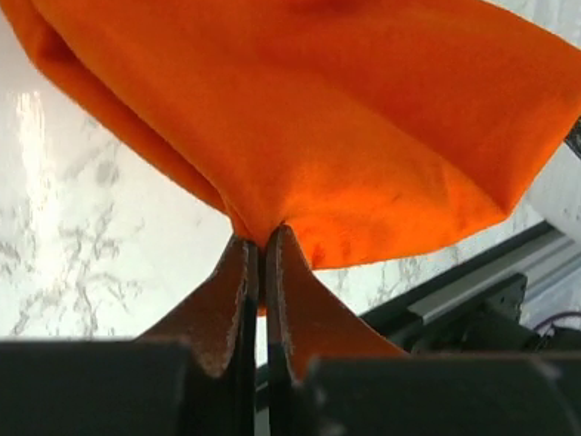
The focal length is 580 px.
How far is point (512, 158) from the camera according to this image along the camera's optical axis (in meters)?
0.221

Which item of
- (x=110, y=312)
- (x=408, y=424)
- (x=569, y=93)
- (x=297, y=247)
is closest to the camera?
(x=408, y=424)

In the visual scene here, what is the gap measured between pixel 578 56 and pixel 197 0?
0.167 meters

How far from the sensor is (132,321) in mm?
333

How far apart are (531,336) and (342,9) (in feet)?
1.276

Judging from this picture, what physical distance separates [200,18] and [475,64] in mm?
122

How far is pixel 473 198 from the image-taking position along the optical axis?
212mm

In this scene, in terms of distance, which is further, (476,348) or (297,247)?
(476,348)

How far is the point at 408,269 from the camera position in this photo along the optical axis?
506 millimetres

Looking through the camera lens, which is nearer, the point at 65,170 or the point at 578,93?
the point at 578,93

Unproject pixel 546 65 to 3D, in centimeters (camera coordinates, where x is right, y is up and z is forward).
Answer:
(10.5, 6.3, 23.6)

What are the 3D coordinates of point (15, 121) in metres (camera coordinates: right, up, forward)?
(-0.123, 0.043, 0.251)

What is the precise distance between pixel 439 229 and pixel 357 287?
268 millimetres

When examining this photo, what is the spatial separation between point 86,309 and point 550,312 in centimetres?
62.1

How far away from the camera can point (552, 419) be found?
0.107 feet

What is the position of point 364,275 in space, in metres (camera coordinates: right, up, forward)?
(0.058, -0.045, 0.466)

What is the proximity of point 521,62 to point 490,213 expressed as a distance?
0.070 meters

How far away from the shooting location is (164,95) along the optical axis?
0.565 feet

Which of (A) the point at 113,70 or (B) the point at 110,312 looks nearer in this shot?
(A) the point at 113,70

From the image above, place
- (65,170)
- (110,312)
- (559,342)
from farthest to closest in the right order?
(559,342) → (110,312) → (65,170)

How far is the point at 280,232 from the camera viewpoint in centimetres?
13.8

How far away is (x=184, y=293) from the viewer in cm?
35.0

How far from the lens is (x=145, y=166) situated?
303 mm
